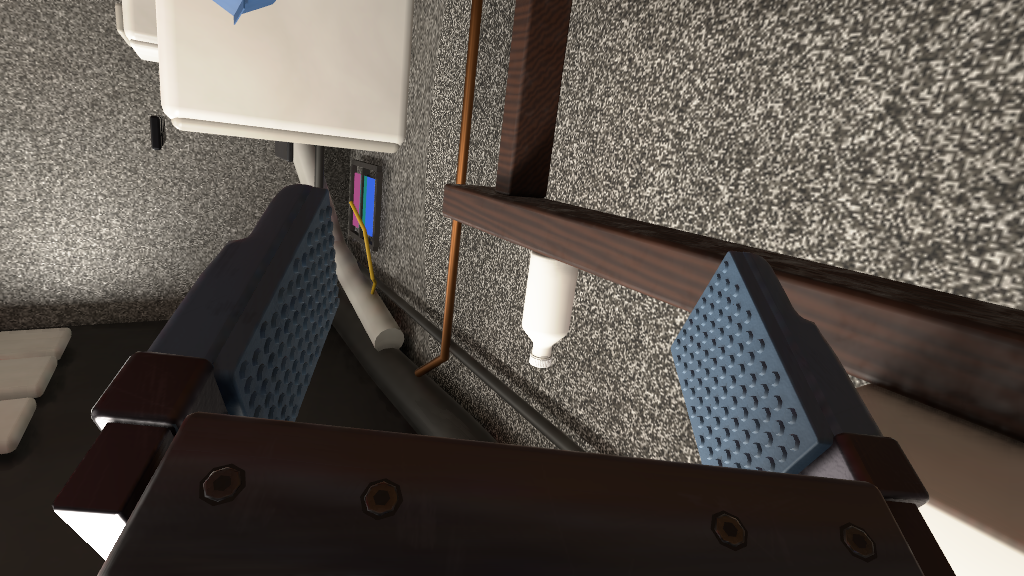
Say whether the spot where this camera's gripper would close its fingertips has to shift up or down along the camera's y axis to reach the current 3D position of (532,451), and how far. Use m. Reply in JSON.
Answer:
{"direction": "down", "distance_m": 0.024}

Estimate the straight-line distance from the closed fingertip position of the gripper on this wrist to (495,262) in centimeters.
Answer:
232.9

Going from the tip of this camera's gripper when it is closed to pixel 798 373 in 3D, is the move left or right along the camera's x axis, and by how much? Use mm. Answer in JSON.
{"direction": "right", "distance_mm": 52}

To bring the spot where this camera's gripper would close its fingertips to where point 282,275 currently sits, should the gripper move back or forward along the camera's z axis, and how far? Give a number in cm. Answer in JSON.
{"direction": "back", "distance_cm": 3.9}

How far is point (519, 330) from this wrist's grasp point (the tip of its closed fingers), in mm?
2178

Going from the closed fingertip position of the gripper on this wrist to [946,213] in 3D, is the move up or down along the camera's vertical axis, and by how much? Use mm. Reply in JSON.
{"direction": "up", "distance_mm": 144}

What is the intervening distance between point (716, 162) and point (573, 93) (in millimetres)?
720

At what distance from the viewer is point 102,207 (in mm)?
3691

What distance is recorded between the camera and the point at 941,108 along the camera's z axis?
994 millimetres

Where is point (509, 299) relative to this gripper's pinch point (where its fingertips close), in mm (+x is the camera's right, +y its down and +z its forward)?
(-14, 56, 2230)

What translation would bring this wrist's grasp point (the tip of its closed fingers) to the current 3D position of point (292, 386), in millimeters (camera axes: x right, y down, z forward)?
(-48, 23, -27)

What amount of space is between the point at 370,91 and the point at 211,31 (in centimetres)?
41.9

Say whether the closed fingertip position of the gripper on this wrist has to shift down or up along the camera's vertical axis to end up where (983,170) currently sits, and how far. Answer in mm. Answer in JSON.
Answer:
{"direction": "up", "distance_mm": 217}

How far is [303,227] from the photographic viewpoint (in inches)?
4.02

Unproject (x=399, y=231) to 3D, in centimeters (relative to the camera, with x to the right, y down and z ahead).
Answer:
(-78.7, -39.5, 354.3)

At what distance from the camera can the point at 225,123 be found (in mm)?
1369

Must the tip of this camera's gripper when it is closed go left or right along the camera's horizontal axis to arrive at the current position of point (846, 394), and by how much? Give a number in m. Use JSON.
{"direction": "right", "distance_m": 0.059}

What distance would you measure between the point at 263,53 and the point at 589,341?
1.378 m

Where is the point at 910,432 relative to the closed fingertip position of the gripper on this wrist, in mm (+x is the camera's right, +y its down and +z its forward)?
(294, 110, 246)

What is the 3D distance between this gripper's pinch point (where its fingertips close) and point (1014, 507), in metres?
0.361
